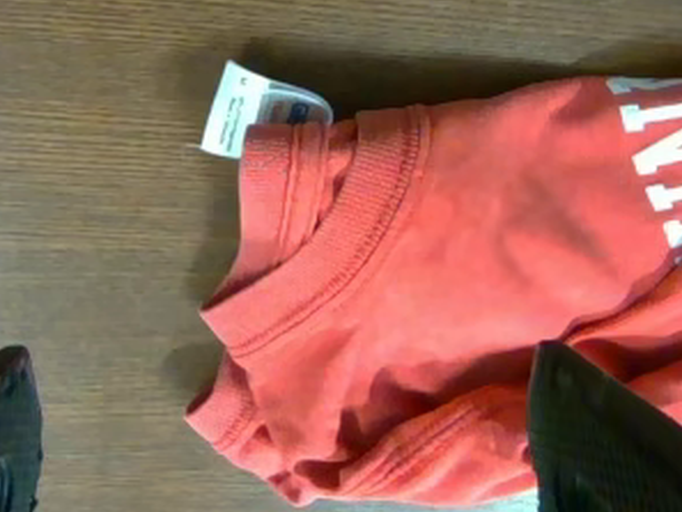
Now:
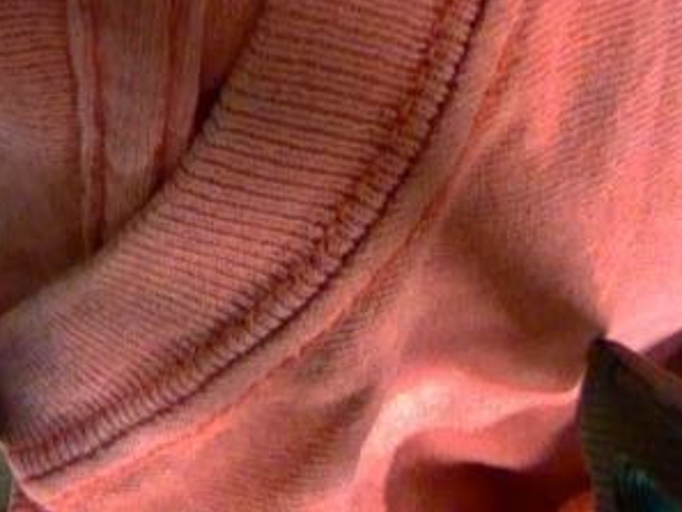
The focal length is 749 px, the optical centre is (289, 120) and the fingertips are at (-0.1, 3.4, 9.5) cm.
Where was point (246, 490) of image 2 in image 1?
[317, 359]
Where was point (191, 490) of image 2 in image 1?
[298, 359]
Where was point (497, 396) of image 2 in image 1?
[419, 351]
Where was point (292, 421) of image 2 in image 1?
[335, 333]
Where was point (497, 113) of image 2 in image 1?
[403, 237]
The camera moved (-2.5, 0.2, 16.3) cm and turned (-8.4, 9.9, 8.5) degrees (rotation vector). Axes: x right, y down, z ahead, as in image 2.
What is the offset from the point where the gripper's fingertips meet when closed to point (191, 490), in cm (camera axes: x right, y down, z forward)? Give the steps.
Same point in image 1: (298, 359)
Lens distortion: small
Corrected for the turn = (298, 359) rotated by (8.4, -9.9, -8.5) degrees = (196, 250)
Disparity in y = 250 - 490 = -240 px
Pixels from centre = 250 - 120 = 130 px
Depth = (focal length * move down - pixels from centre * move ahead) / disparity = (749 * 0.2 - 130 * 16.3) / (-240) = (149.8 - 2119) / (-240) = -1969.2 / (-240) = 8.2 cm
Right of the camera = (x - centre x) * depth / focal length = (191 - 289) * 8.2 / 749 = -1.1 cm
Down from the camera = (y - centre y) * depth / focal length = (490 - 120) * 8.2 / 749 = 4.1 cm
Offset = (right, down, depth) - fingertips = (-1.1, 4.1, 8.2) - (-0.1, 3.4, 9.5) = (-1.0, 0.7, -1.3) cm
Between the fingers? yes
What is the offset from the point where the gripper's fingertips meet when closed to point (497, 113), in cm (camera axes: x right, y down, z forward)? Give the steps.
Same point in image 1: (403, 237)
Lens distortion: small
Corrected for the turn = (403, 237) rotated by (8.4, -9.9, -8.5) degrees = (280, 117)
Disparity in x = 280 - 497 = -217 px
Pixels from centre = 280 - 289 = -9 px
Depth = (focal length * move right - pixels from centre * move ahead) / disparity = (749 * (-2.5) - (-9) * 16.3) / (-217) = (-1872.5 - (-146.7)) / (-217) = -1725.8 / (-217) = 8.0 cm
Right of the camera = (x - centre x) * depth / focal length = (497 - 289) * 8.0 / 749 = 2.2 cm
Down from the camera = (y - centre y) * depth / focal length = (113 - 120) * 8.0 / 749 = -0.1 cm
Offset = (right, down, depth) - fingertips = (2.2, -0.1, 8.0) - (-0.1, 3.4, 9.5) = (2.3, -3.5, -1.5) cm
Between the fingers? no
